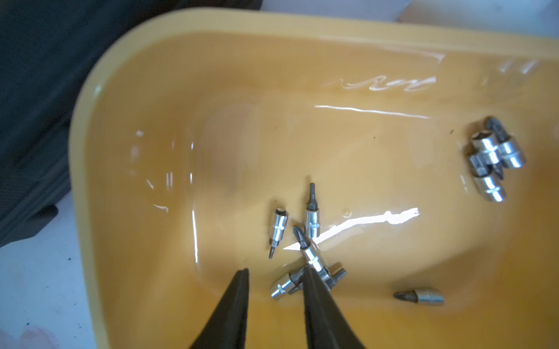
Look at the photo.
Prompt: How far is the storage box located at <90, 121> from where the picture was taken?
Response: Measured from the camera, the storage box located at <90, 121> is 6.2 cm away.

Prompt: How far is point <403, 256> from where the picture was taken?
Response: Measured from the camera, point <403, 256> is 14.3 cm away.

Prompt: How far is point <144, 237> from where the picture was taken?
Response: Measured from the camera, point <144, 237> is 9.8 cm away.

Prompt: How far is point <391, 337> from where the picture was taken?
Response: Measured from the camera, point <391, 337> is 13.2 cm away.

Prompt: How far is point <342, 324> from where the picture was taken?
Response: Measured from the camera, point <342, 324> is 6.2 cm away.

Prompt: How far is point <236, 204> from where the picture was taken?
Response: Measured from the camera, point <236, 204> is 13.4 cm away.

